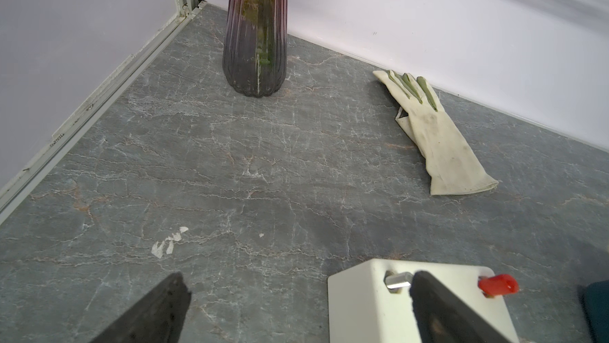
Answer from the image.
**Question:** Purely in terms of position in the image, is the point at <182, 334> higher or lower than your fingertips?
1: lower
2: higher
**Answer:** 1

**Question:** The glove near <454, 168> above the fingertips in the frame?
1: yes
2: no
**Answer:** 1

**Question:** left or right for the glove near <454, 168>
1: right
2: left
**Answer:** 1

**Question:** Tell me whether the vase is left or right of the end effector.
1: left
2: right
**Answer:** 1

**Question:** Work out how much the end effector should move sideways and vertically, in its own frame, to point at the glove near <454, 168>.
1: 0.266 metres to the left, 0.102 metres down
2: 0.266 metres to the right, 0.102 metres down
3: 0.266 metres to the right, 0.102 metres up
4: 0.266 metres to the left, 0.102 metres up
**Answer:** 2

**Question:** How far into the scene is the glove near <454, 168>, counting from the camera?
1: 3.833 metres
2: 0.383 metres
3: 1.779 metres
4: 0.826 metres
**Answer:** 2

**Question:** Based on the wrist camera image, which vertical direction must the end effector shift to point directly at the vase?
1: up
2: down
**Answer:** 1

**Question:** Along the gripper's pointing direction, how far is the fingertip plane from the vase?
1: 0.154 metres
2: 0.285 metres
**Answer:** 2

